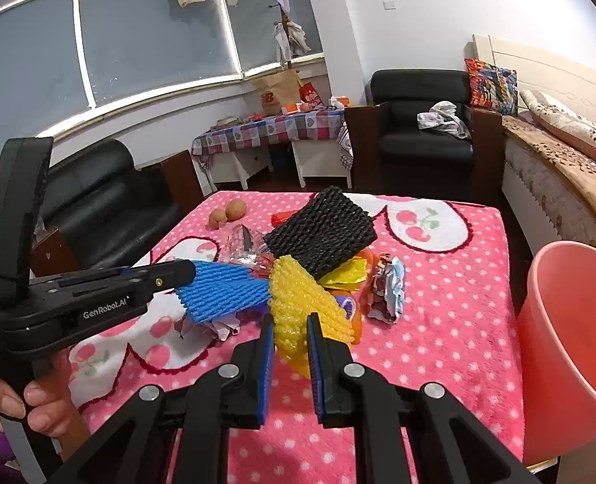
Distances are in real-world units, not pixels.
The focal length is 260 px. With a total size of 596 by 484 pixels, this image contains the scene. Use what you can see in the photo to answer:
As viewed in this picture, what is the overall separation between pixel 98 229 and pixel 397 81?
212.0cm

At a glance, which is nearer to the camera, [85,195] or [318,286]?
[318,286]

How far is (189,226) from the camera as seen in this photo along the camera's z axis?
42.8cm

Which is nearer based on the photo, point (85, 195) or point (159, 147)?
point (85, 195)

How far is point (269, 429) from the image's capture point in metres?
0.14

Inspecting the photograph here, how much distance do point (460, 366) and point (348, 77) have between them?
2.12 m

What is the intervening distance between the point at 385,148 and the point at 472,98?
78.5cm

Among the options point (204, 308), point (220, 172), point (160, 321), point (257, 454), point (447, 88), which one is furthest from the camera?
point (220, 172)

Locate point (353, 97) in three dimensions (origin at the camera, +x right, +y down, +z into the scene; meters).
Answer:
(0.445, -1.149, 1.811)

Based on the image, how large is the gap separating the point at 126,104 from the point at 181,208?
1035 millimetres

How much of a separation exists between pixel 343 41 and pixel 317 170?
1.11 meters

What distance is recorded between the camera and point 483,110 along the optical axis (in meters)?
0.99

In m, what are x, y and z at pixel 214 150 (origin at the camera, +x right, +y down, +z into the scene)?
(-0.661, -0.742, 1.935)

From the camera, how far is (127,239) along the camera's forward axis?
94.7 centimetres

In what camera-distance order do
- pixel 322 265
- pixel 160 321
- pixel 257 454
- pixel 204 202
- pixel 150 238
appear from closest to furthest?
pixel 257 454, pixel 322 265, pixel 160 321, pixel 204 202, pixel 150 238

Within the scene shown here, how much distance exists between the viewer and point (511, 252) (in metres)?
0.88

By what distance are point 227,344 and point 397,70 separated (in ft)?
6.72

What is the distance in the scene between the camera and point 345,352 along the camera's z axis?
0.09 metres

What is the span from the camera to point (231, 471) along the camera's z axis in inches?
4.63

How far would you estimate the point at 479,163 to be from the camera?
1.11 metres

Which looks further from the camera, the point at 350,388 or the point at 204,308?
the point at 204,308

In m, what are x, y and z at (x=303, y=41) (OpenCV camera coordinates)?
(0.054, -1.605, 1.626)

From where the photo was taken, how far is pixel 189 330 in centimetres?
22.6
